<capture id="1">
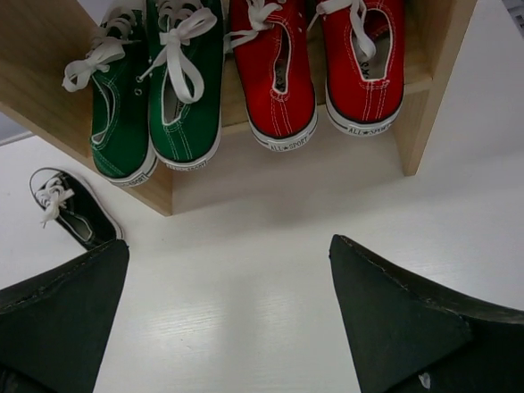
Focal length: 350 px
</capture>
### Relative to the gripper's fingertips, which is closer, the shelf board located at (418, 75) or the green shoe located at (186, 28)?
green shoe

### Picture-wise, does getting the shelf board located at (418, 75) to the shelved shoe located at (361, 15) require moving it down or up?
up

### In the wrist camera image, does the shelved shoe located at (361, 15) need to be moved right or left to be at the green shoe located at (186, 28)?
left

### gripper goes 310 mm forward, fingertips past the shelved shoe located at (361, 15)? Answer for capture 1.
Yes

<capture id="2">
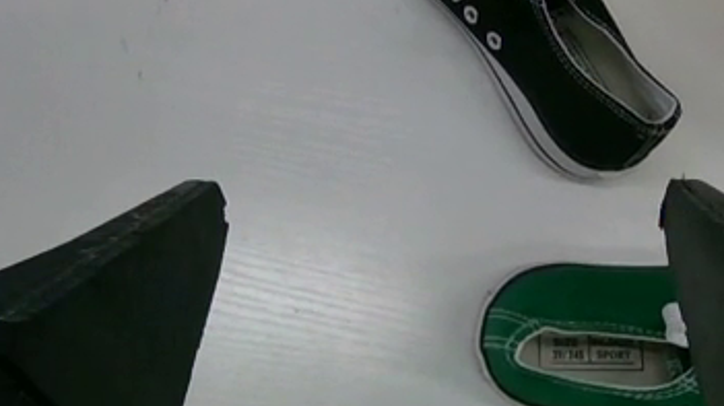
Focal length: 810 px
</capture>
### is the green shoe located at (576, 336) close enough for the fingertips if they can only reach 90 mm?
No

